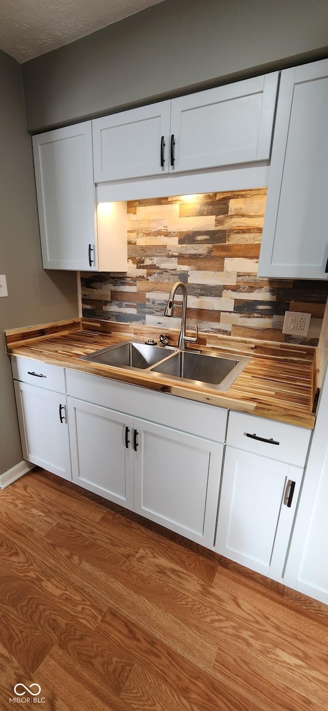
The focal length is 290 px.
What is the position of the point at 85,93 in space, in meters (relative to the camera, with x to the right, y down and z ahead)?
(-0.40, -1.33, 1.49)

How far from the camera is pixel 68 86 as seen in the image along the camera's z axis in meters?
1.53

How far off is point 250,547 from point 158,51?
2235 millimetres

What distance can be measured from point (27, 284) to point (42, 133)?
89 cm

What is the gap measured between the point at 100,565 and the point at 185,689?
60 centimetres

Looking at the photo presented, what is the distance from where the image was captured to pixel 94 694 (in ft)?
3.37

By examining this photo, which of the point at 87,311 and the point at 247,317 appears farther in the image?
the point at 87,311

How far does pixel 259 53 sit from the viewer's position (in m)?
1.10

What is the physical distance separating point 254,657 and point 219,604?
22 cm

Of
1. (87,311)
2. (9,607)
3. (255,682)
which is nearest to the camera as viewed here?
(255,682)

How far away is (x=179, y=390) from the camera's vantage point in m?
1.27

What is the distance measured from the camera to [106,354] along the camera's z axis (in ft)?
5.79

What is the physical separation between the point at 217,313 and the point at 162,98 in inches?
42.1

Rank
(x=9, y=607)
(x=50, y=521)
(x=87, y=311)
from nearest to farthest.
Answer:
1. (x=9, y=607)
2. (x=50, y=521)
3. (x=87, y=311)

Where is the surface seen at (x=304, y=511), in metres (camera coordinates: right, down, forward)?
(0.56, 0.63, 1.18)

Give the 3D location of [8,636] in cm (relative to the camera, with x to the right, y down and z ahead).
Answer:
(-63, 113, 119)

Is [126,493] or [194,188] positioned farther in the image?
[126,493]

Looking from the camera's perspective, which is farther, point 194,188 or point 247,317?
point 247,317

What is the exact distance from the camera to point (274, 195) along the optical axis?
1.21 metres

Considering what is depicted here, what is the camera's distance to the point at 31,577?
1.42 m

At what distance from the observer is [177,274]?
6.11 feet

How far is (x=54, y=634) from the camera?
47.0 inches

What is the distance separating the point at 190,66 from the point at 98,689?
2.41 meters
